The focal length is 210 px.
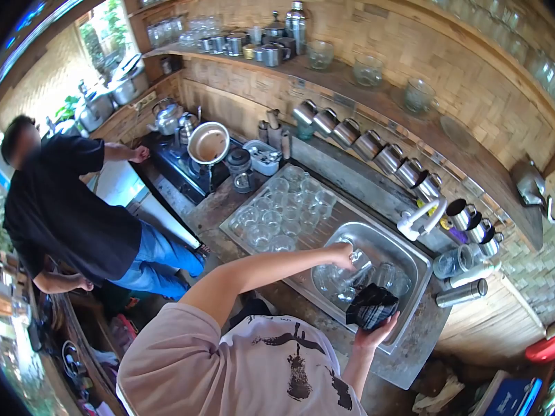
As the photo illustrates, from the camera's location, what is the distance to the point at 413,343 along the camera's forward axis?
51.2 cm

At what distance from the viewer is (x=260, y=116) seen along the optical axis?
38.02 inches

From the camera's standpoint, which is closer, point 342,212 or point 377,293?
point 377,293

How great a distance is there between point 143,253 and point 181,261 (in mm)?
422

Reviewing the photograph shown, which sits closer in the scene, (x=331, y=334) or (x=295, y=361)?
(x=295, y=361)

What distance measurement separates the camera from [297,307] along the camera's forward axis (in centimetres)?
62.1

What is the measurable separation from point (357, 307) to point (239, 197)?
1.928 ft

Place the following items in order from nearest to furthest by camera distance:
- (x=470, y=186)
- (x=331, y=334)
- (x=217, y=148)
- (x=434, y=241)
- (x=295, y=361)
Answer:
1. (x=295, y=361)
2. (x=470, y=186)
3. (x=331, y=334)
4. (x=434, y=241)
5. (x=217, y=148)

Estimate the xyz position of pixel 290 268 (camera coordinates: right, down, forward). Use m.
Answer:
(0.027, 0.131, 0.448)

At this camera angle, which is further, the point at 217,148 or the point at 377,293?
the point at 217,148

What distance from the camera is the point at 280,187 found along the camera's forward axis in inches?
33.09

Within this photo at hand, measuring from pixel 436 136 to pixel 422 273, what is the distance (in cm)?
52.0

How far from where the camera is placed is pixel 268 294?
0.623 m

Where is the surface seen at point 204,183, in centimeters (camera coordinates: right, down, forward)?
(-32.7, -11.1, 91.9)

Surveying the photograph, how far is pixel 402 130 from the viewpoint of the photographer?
421mm

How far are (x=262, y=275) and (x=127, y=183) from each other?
0.970 meters

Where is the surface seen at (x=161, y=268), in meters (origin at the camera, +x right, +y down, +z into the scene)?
(-0.741, 0.378, 1.174)

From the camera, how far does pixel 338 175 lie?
81.7 centimetres

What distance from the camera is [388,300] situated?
1.581ft

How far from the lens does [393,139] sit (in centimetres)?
63.9

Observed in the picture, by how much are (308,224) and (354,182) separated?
24.4 cm

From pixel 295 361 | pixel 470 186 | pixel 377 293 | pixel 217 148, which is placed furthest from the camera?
pixel 217 148

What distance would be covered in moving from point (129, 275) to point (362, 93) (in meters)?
1.106
